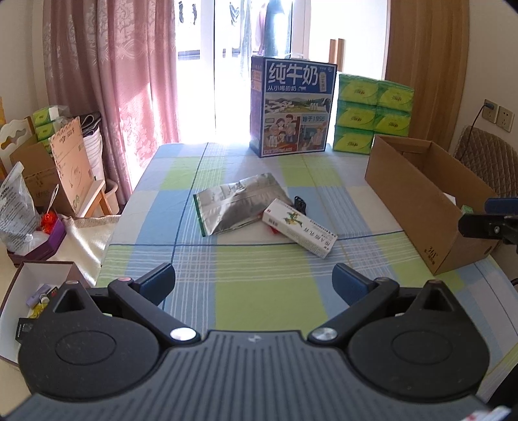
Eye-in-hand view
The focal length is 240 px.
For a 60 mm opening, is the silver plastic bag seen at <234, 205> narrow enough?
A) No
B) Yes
A
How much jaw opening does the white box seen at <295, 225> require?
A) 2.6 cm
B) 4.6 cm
B
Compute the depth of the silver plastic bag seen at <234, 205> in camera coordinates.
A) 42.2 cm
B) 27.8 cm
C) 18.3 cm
A
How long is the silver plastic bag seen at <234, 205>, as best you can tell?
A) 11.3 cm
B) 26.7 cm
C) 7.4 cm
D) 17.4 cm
D
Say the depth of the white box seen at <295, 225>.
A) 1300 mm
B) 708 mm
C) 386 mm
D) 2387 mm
C
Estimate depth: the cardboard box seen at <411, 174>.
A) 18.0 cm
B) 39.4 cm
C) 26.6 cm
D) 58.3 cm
B
